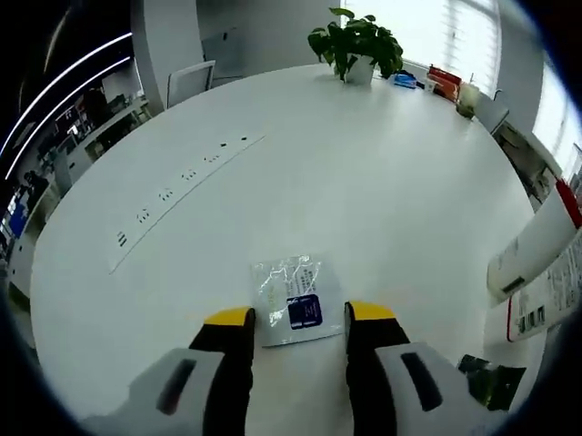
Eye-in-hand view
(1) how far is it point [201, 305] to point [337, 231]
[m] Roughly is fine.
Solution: About 0.13 m
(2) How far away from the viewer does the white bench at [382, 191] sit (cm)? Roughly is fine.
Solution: About 19 cm
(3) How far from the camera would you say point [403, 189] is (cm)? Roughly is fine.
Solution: About 19 cm
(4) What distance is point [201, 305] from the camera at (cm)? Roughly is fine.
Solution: About 12 cm
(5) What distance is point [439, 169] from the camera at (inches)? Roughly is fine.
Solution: About 9 in
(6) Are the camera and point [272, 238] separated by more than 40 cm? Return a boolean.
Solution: False
